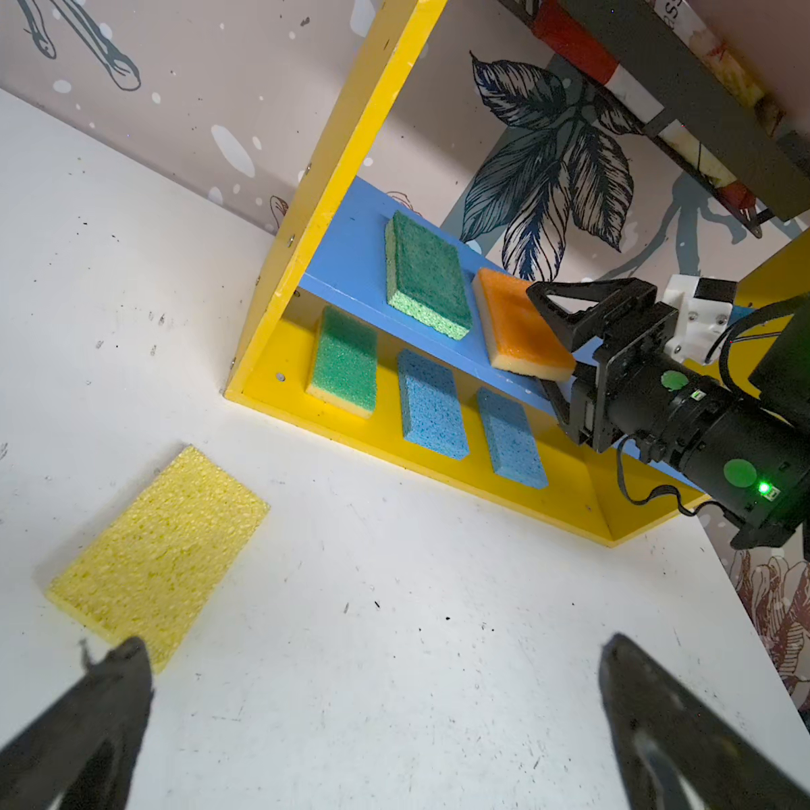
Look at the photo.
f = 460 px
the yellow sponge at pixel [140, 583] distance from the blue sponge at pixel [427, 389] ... 34 centimeters
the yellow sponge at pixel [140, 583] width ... 7 centimeters
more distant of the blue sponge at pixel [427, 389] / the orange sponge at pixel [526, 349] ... The blue sponge
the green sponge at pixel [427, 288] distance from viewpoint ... 36 centimeters
